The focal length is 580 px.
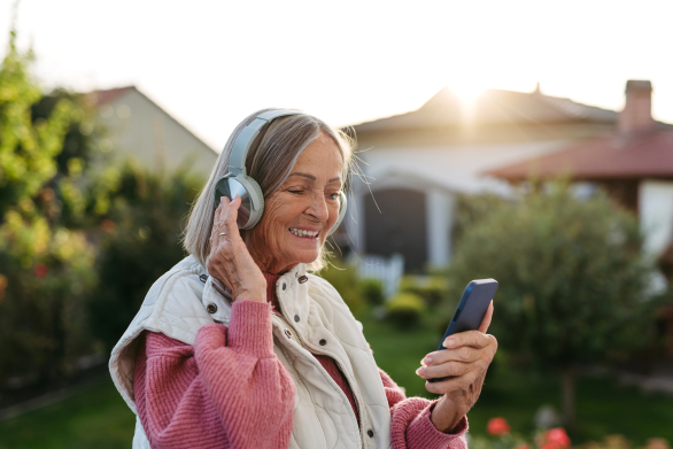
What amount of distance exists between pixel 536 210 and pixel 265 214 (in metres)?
5.41

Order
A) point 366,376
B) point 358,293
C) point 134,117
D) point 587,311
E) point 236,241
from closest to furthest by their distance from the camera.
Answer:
point 236,241, point 366,376, point 587,311, point 358,293, point 134,117

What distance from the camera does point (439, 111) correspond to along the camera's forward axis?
17641mm

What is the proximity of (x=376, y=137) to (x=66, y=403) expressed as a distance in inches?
502

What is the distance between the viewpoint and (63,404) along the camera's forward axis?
6.57 m

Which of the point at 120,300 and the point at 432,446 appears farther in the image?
the point at 120,300

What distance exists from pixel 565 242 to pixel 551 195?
25.0 inches

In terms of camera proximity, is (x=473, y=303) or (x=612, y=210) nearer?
(x=473, y=303)

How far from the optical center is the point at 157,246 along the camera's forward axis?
645 centimetres

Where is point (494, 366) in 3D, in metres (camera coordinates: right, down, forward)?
(2.00, 1.80, 7.33)

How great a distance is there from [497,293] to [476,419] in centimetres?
145

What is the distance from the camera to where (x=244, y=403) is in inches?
47.9

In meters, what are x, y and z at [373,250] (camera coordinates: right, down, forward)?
(1.05, 0.75, 16.38)

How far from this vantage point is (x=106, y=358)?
7532 millimetres

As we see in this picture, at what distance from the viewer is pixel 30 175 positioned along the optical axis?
23.8 ft

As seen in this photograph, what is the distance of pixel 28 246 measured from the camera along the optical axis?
23.5 feet

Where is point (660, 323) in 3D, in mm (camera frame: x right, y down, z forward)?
(4640, 1412, 8276)

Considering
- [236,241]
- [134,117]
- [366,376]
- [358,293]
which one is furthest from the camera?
[134,117]

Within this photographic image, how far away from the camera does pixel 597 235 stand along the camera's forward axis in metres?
6.08

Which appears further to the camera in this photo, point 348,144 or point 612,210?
point 612,210

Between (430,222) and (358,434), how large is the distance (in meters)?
14.4

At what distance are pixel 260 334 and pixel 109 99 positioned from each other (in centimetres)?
2107

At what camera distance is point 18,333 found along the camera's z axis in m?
6.48
